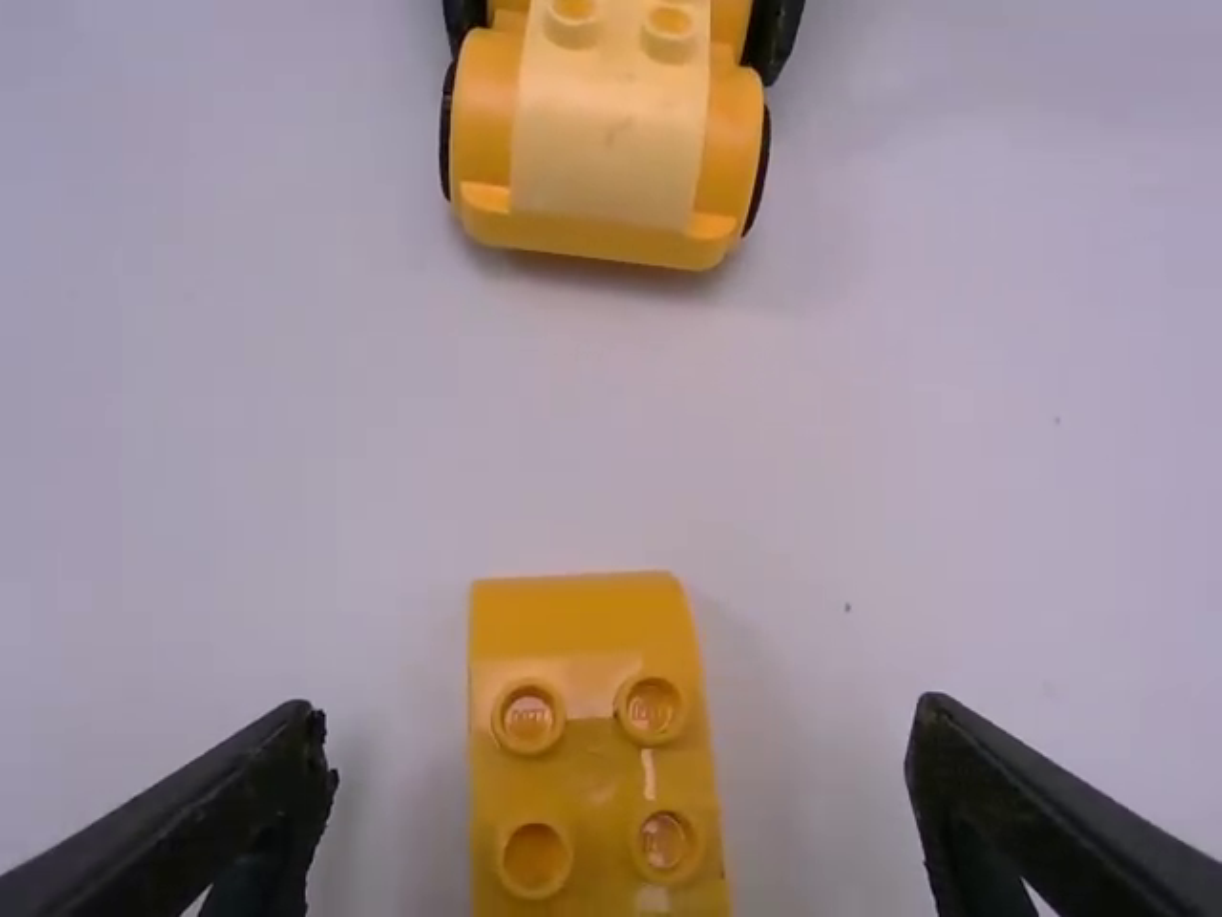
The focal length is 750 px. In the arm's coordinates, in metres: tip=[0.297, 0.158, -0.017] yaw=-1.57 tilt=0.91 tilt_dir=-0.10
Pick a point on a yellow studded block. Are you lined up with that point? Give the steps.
Yellow studded block: pixel (596, 820)
Where the gripper would land if it went straight down: (617, 742)
Error right in the image: about -0.002 m
Error up in the image: about -0.010 m
Image right, in the arm's axes = (cos(yaw), sin(yaw)) = (cos(-1.57), sin(-1.57)) = (0.001, -1.000)
Image up, in the arm's axes = (-sin(yaw), cos(yaw)) = (1.000, 0.001)
Move = error right * image right + error up * image up = -0.002 * (0.001, -1.000) + (-0.010) * (1.000, 0.001) = (-0.010, 0.002) m
Goal = tip + move = (0.297, 0.158) + (-0.010, 0.002) = (0.287, 0.160) m
Length of the move = sqrt((-0.010)^2 + 0.002^2) = 0.010 m
Lined up (within 0.02 m)? 0.010 < 0.02, so yes
